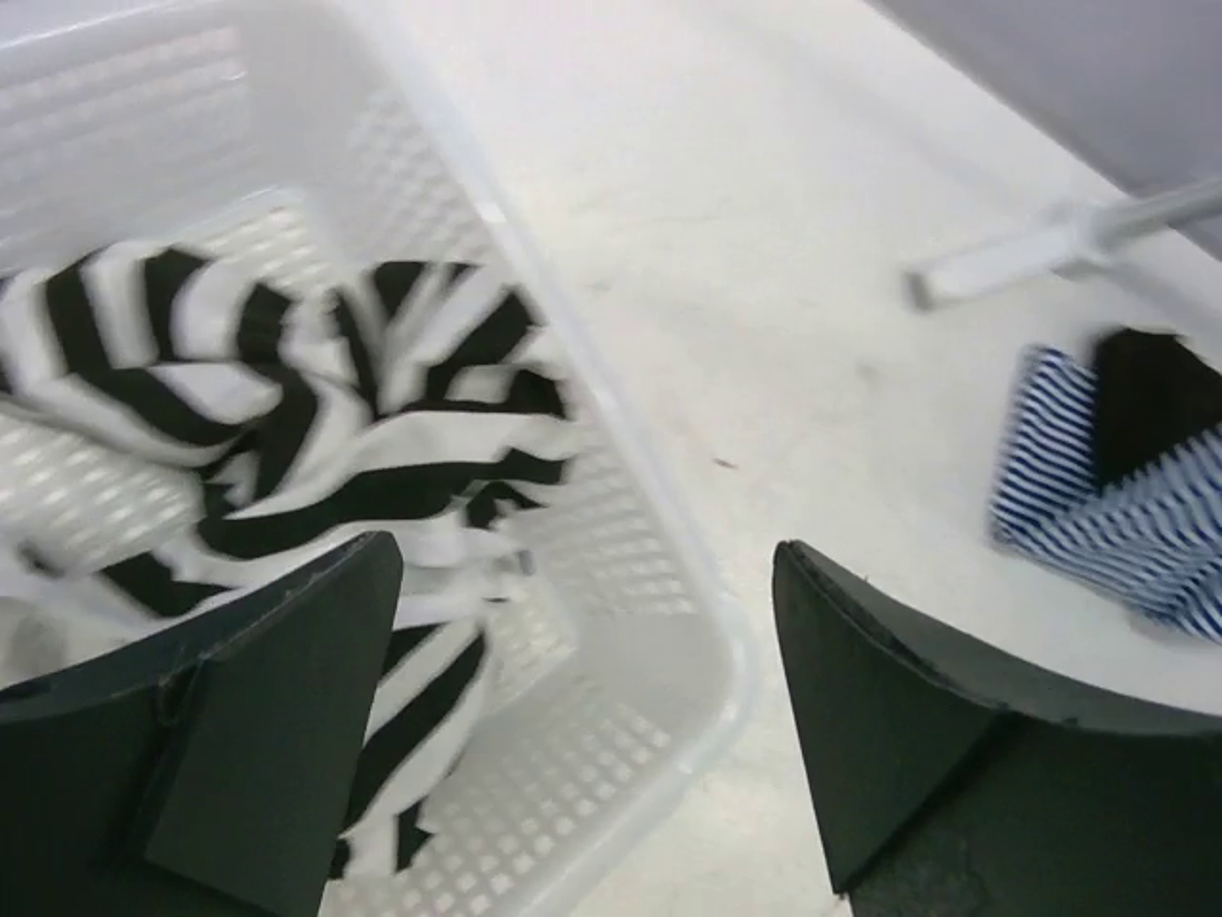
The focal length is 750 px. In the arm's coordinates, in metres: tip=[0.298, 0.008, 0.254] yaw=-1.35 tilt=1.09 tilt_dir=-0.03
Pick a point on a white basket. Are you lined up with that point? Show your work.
White basket: pixel (270, 132)
Going straight down, the gripper lands at: (433, 563)
Gap right in the image ≈ -0.068 m
Gap up in the image ≈ 0.182 m
Image right, in the arm's axes = (cos(yaw), sin(yaw)) = (cos(-1.35), sin(-1.35)) = (0.219, -0.976)
Image up, in the arm's axes = (-sin(yaw), cos(yaw)) = (0.976, 0.219)
Move = gap right × image right + gap up × image up = -0.068 × (0.219, -0.976) + 0.182 × (0.976, 0.219) = (0.163, 0.106) m
Target = tip + move = (0.298, 0.008) + (0.163, 0.106) = (0.461, 0.114) m
Distance to move = √(0.163² + 0.106²) = 0.194 m
Lined up (within 0.02 m)? 0.194 ≥ 0.02, so no
